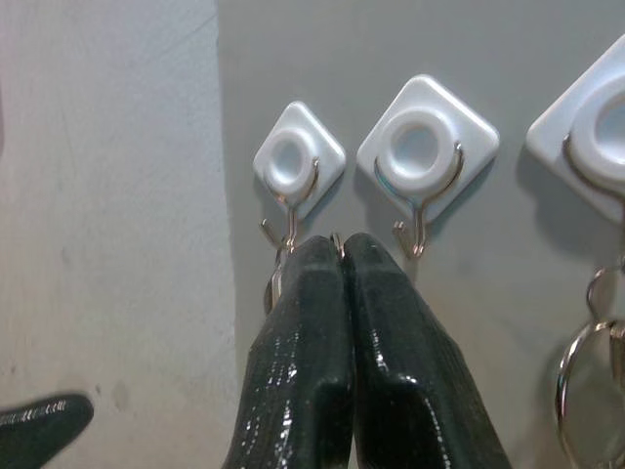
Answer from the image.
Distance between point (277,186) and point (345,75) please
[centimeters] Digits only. 5.5
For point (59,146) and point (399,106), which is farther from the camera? point (59,146)
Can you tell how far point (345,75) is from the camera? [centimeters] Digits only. 15.8
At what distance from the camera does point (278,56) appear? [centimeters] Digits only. 18.8
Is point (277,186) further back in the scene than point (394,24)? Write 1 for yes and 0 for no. 1
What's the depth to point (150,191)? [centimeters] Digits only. 27.0
